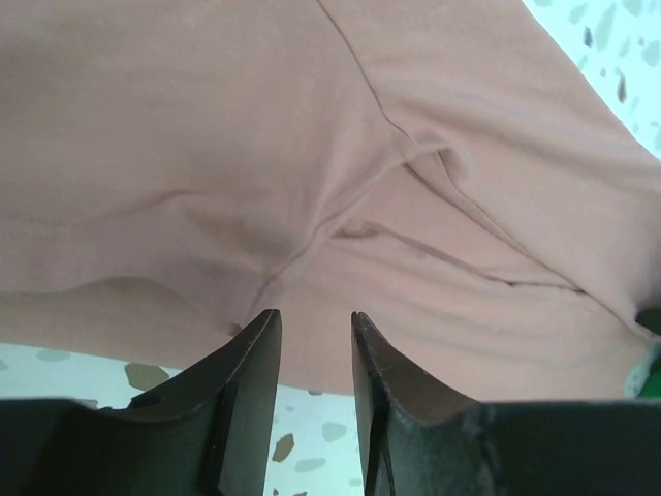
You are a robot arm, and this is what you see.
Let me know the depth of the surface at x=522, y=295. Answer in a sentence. It's about 11.6 in away.
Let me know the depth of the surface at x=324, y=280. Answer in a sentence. It's about 8.5 in away.
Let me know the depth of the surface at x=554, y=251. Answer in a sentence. It's about 11.6 in away.
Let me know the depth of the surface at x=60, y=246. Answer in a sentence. It's about 6.2 in away.
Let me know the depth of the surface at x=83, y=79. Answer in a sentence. It's about 5.6 in away.
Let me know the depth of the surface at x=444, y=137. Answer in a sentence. It's about 8.5 in away.
